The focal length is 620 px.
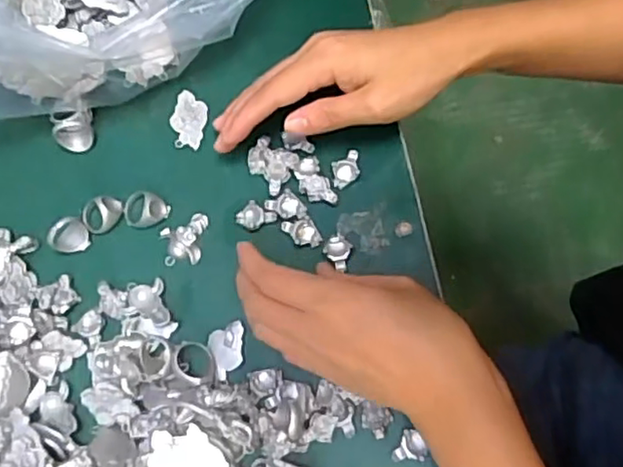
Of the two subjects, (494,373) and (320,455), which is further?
(320,455)

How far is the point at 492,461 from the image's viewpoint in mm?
278

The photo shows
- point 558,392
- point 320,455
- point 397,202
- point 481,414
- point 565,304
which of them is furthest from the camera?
point 565,304

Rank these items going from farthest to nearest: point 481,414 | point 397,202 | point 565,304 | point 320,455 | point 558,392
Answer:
point 565,304 > point 558,392 > point 397,202 > point 320,455 > point 481,414

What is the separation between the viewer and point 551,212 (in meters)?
1.108

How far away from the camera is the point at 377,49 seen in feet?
1.128

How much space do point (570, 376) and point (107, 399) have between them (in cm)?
31.6

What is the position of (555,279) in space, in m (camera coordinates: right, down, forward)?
(0.432, 0.082, 1.056)

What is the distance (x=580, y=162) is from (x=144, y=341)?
977 mm

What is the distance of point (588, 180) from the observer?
3.635ft

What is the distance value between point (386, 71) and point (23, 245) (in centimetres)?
24.2

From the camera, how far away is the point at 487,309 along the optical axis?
41.21 inches

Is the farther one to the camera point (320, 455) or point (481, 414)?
point (320, 455)

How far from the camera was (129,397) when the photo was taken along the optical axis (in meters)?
0.364

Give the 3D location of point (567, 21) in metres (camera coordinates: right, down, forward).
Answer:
(0.152, -0.126, 0.355)

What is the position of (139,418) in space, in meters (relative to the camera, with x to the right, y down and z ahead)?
(-0.094, 0.103, 0.359)

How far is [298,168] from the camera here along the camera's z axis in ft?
1.298

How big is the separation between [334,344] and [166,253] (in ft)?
0.463

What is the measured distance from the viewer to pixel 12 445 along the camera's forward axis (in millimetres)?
343

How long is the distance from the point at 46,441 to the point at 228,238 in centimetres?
14.8

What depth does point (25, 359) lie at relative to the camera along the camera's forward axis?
1.223ft

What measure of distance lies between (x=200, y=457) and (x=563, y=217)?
940 millimetres

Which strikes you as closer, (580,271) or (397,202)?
(397,202)
